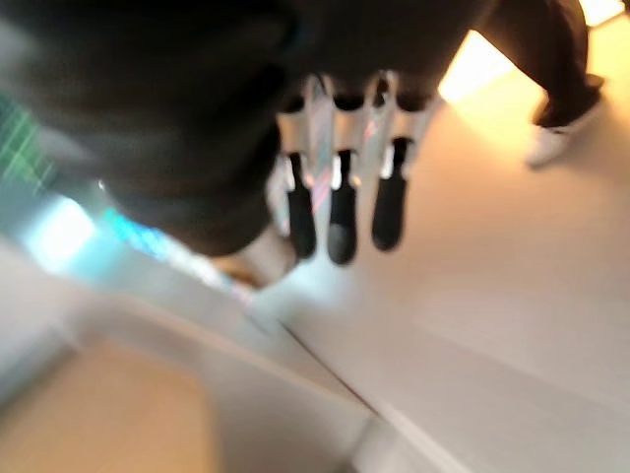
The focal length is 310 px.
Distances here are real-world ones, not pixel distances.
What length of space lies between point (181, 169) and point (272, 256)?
0.100 m

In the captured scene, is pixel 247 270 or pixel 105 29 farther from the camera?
pixel 247 270

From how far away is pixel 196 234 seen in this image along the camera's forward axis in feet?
0.299

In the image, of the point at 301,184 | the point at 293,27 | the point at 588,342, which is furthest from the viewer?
the point at 588,342

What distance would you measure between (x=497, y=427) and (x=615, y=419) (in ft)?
0.225

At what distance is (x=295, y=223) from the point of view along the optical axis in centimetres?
16.3

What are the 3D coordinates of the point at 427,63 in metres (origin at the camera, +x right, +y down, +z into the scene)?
(0.025, -0.037, 0.062)

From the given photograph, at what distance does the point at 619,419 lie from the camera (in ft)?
0.614

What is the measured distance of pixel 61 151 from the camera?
8.0 centimetres

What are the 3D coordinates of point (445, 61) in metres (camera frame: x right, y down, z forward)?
(0.030, -0.040, 0.065)

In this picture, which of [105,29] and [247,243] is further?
[247,243]

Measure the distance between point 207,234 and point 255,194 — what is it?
0.019m

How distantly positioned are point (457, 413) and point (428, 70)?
0.271 m

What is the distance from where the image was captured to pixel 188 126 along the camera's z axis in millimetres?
61

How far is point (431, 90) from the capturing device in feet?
0.279

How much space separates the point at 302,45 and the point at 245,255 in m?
0.116

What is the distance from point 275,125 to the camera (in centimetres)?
7.9

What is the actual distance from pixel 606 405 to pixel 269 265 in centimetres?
23.4

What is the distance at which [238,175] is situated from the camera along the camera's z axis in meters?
0.078

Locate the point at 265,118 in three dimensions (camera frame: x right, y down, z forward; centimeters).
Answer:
(-0.7, -2.7, 6.2)

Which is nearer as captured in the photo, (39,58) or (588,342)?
(39,58)

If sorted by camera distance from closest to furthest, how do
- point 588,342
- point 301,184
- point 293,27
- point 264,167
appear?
point 293,27
point 264,167
point 301,184
point 588,342

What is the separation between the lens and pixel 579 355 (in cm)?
22.3
